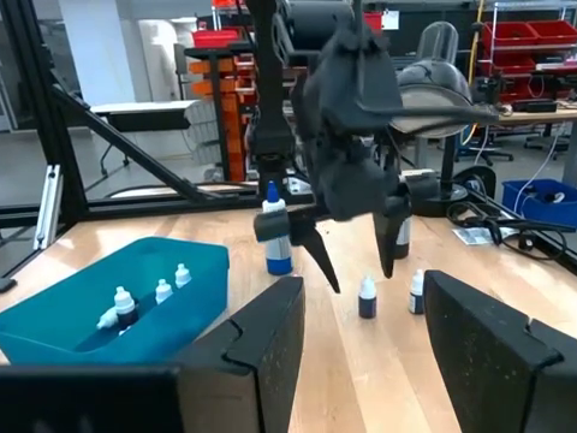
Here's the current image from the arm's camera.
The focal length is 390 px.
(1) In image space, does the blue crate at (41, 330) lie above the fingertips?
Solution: no
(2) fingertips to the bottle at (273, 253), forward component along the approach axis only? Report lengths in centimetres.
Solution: ~35.3 centimetres
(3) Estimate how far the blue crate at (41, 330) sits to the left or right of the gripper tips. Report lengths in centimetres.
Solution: 27.2 centimetres left
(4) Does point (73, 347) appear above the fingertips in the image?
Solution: no
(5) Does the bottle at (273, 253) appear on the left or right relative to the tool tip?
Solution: left
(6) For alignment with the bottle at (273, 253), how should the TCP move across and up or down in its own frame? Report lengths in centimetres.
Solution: 8.1 centimetres left and 16.0 centimetres down
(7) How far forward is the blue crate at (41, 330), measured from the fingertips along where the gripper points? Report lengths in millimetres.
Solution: ~196 millimetres
